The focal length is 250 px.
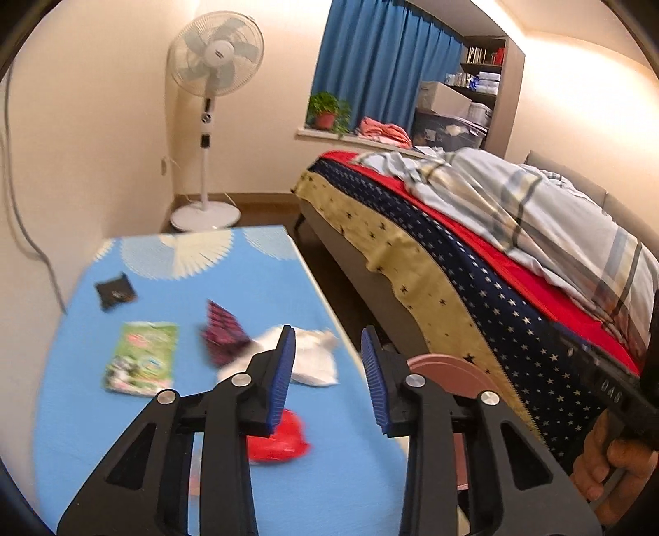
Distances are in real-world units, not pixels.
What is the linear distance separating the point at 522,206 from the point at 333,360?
1.622 feet

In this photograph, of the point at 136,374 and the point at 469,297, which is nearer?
the point at 136,374

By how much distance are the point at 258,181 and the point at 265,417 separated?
158.4cm

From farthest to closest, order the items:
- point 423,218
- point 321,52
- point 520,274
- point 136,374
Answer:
point 321,52 → point 423,218 → point 520,274 → point 136,374

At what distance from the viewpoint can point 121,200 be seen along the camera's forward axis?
0.511 meters

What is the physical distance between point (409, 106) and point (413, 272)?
230.2 cm

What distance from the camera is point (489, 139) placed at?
6.218 feet

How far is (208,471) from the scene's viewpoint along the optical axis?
0.039 metres

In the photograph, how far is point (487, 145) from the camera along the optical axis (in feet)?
6.336

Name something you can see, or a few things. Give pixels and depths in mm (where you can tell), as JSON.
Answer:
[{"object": "standing fan", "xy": [214, 83], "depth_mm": 834}, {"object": "green packet", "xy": [142, 361], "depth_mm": 243}, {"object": "red wrapper", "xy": [280, 441], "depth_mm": 199}, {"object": "small black packet", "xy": [115, 291], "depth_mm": 316}, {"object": "blue table", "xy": [124, 412]}, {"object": "bed", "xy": [474, 256], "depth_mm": 423}]

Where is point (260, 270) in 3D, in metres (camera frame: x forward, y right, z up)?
(0.455, -0.127, -0.002)

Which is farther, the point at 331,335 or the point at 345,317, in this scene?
the point at 345,317

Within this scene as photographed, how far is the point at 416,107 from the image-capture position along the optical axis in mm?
2063

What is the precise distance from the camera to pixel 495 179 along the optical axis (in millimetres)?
492

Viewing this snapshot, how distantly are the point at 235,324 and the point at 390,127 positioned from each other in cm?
183.6

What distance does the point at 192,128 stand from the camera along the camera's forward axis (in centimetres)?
110.6

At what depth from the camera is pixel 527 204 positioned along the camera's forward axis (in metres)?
0.414

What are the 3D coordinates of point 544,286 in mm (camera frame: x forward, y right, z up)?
(348, 402, -32)
